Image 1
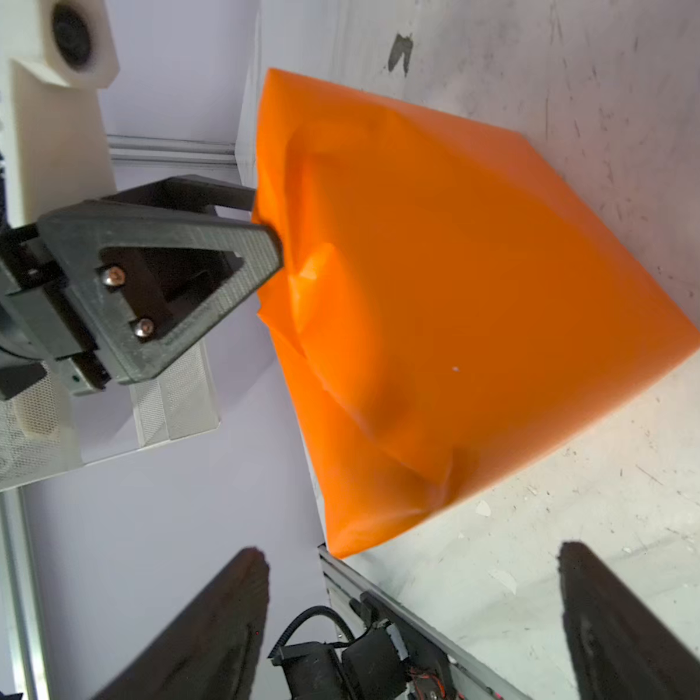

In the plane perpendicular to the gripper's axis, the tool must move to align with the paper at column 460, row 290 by 1.5 cm right and 5.1 cm up.
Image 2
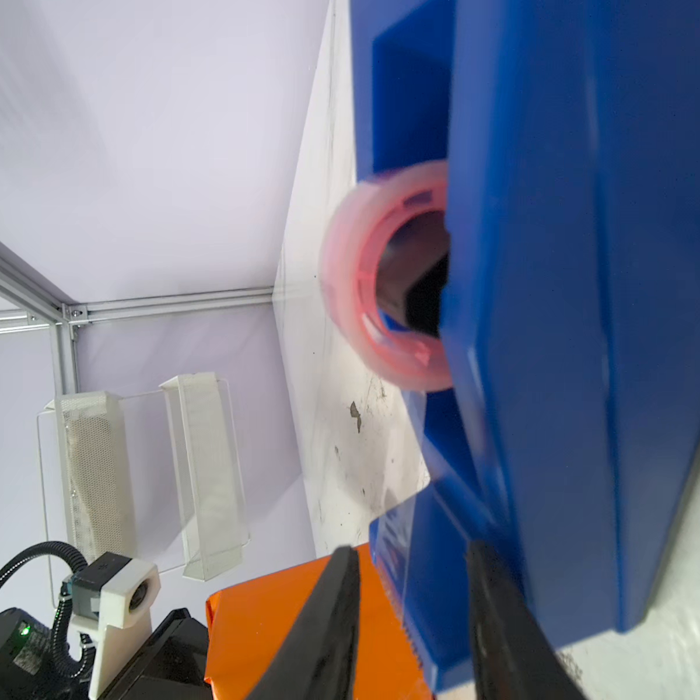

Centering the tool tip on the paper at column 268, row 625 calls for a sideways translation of 9.1 cm left.
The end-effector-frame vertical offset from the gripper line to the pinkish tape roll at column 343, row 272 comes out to 6.5 cm up.
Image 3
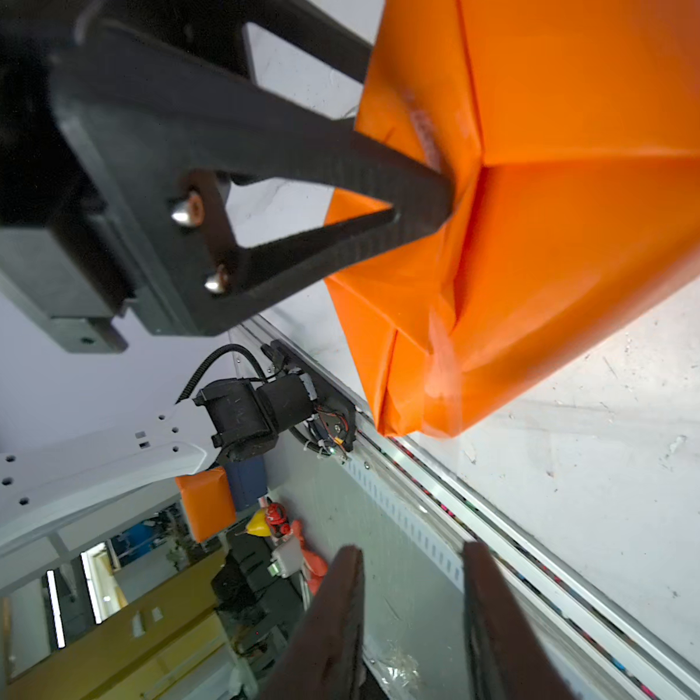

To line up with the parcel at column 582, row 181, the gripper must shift right.
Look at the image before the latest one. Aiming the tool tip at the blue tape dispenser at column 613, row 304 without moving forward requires 3.4 cm right and 6.4 cm up.
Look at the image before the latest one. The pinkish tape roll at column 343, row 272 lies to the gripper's left.
